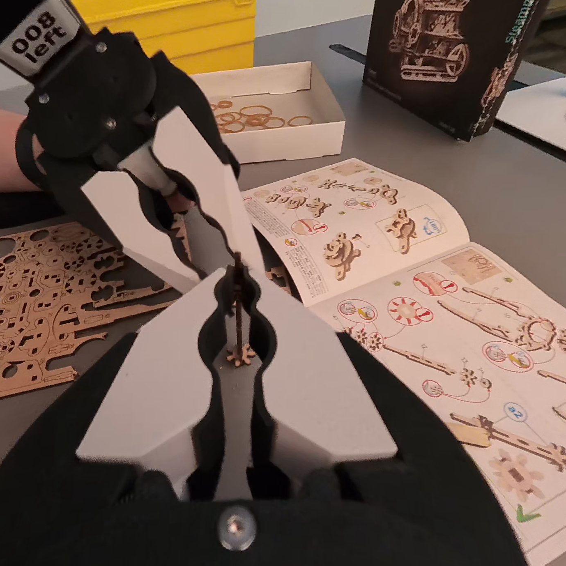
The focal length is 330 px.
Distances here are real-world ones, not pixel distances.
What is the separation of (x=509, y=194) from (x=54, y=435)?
358 mm

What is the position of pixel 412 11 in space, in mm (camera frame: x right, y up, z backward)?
(130, 282, -380)

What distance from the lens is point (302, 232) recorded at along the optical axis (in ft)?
0.829

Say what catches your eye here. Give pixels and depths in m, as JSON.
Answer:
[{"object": "cut-out wooden sheet", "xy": [10, 308], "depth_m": 0.215}, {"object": "open instruction booklet", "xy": [445, 308], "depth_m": 0.225}, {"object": "thin wooden axle", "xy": [238, 325], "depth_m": 0.164}, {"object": "small gear", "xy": [240, 355], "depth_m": 0.190}, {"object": "yellow bin", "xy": [180, 22], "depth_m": 0.407}, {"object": "dark kit box", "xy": [445, 31], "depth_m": 0.353}]

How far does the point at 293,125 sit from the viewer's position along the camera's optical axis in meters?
0.407

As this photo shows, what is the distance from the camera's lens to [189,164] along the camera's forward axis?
0.164 metres

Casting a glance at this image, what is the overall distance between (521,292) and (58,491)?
10.52 inches

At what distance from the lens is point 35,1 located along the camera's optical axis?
5.14 inches

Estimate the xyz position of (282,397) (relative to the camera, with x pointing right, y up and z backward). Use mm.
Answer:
(-1, -26, -75)

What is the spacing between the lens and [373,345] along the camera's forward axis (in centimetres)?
20.6

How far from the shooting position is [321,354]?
0.089m

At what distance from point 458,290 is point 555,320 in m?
0.053

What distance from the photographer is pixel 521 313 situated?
226mm

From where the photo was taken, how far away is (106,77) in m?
0.165

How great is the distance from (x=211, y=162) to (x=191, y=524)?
152mm
